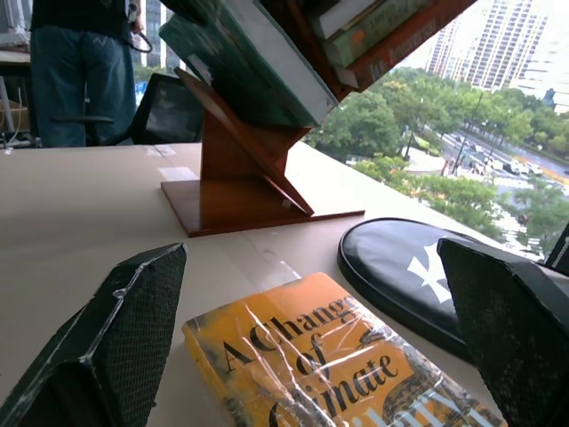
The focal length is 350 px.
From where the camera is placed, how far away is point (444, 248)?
0.100 metres

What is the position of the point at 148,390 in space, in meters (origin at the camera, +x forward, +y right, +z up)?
(0.073, -0.028, -0.037)

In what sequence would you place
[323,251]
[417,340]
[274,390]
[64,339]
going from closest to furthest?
[64,339]
[274,390]
[417,340]
[323,251]

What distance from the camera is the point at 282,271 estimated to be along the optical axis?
0.386m

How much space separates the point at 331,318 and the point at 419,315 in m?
0.097

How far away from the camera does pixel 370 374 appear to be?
0.240m

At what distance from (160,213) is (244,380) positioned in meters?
0.303

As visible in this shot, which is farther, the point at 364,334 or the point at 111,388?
the point at 364,334

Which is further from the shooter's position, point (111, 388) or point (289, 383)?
point (289, 383)

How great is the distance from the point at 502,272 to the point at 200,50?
0.434 m

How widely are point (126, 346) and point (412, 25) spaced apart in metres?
0.436

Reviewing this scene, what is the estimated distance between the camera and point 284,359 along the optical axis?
243mm

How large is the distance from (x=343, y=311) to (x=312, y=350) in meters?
0.054

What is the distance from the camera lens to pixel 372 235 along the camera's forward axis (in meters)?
0.470

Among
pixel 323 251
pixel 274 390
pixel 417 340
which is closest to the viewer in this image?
pixel 274 390

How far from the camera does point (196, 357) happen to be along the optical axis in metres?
0.243

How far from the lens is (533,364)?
0.212 feet

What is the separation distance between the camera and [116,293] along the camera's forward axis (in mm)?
69

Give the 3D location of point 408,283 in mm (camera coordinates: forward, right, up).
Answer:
(373, 139, -74)

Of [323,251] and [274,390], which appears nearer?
[274,390]

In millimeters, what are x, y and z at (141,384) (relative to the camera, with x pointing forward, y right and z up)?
(70, -28, -35)

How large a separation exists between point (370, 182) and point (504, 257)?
0.657 m

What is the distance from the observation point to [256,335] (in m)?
0.259
